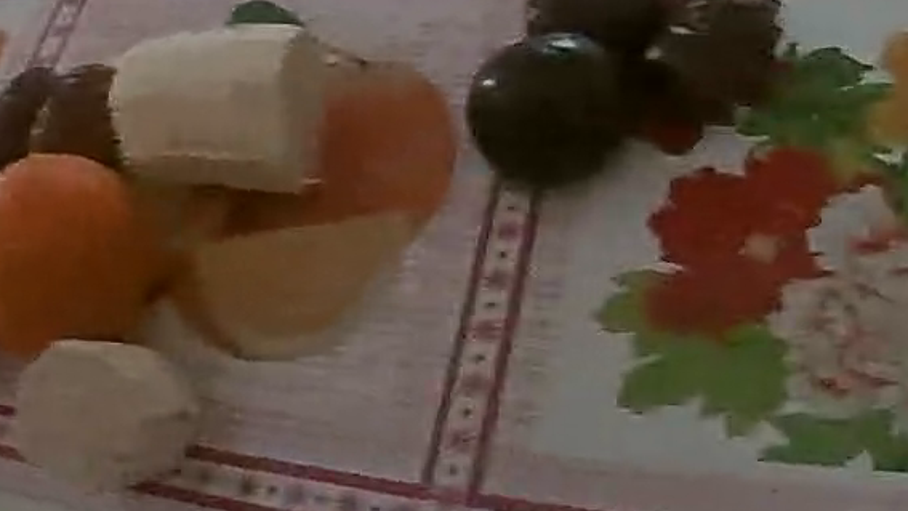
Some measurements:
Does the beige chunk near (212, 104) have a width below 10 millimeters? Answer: no
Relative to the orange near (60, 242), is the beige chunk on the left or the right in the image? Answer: right
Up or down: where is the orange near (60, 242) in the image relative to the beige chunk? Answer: down
